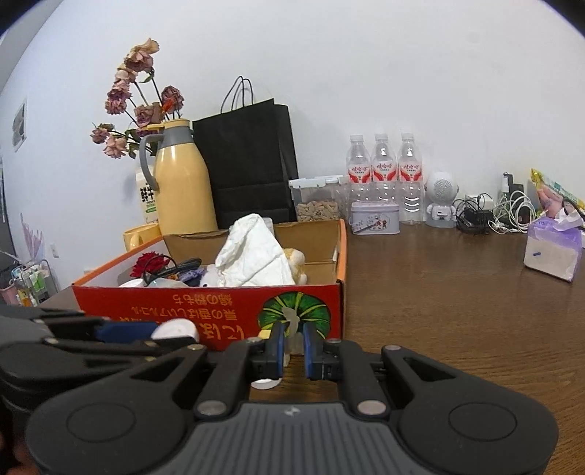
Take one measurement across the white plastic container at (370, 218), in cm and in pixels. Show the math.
Physical size: about 10.5 cm
Edge pixels: (350, 218), (399, 218)
Size in pixels = 399 - 350 = 49 px
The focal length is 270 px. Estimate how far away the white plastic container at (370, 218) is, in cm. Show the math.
Depth = focal length * physical size / size in pixels = 270 * 10.5 / 49 = 57.9 cm
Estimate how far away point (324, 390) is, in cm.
18.8
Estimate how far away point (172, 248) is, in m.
0.469
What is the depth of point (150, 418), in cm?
4.7
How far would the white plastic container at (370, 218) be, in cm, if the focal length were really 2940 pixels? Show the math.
Depth = focal length * physical size / size in pixels = 2940 * 10.5 / 49 = 630.0 cm
